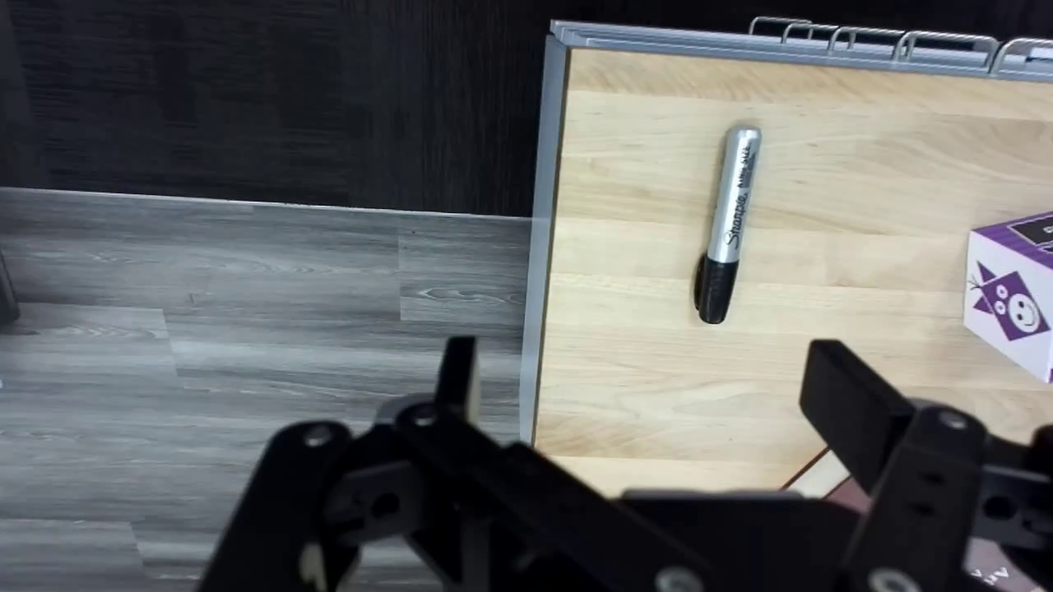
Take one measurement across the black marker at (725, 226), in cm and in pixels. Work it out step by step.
True size: about 13.7 cm
Opposite edges: (706, 322), (745, 126)
Size in the image = sqrt((745 - 706)^2 + (322 - 126)^2) = 200 px
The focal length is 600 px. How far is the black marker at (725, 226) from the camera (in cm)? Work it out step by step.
Distance = focal length * true size / size in the image = 600 * 13.7 / 200 = 41.1 cm
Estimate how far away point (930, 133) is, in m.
0.402
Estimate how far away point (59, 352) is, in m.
1.407
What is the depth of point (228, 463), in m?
1.575
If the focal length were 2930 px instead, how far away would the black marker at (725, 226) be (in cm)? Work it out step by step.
Distance = focal length * true size / size in the image = 2930 * 13.7 / 200 = 200.7 cm
